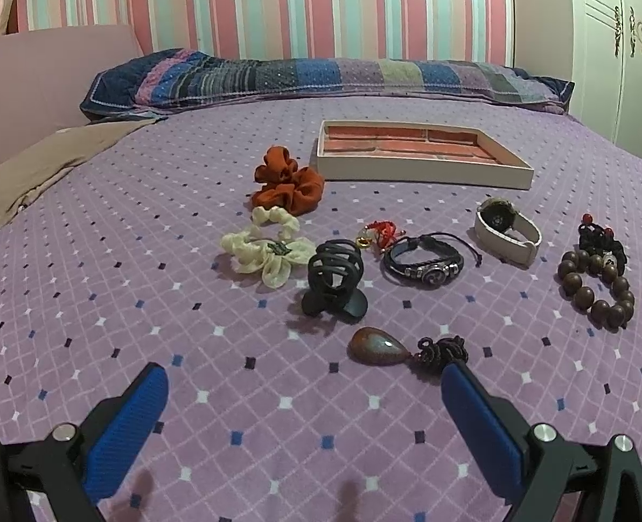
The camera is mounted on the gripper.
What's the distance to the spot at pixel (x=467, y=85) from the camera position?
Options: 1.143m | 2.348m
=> 1.143m
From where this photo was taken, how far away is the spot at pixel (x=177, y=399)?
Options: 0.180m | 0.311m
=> 0.180m
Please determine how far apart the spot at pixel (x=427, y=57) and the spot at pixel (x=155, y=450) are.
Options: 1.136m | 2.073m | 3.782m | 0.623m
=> 2.073m
